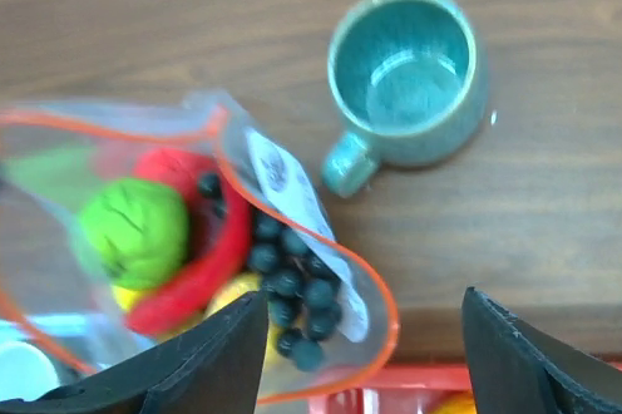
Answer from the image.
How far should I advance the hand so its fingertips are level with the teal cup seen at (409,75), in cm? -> 25.4 cm from the fingertips.
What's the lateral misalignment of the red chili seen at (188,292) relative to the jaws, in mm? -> Estimate: 109 mm to the left.
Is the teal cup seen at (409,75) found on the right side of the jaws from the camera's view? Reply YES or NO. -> YES
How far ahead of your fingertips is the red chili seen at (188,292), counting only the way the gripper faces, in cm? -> Still 8.8 cm.
